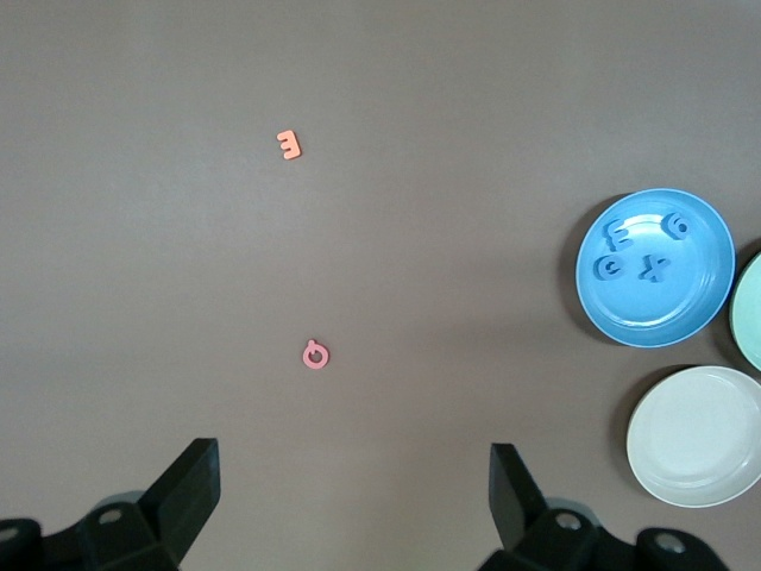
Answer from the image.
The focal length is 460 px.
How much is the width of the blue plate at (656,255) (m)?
0.193
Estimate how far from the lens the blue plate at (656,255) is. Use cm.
58.4
